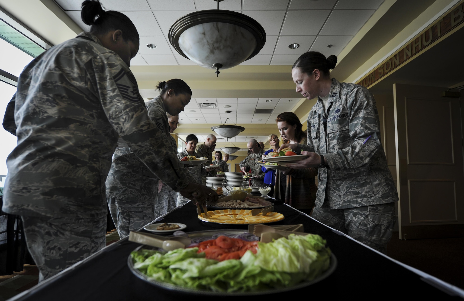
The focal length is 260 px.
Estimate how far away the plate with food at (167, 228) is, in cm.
84.5
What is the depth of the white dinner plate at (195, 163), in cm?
252.9
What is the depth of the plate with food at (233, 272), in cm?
39.0
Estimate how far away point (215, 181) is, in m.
2.70
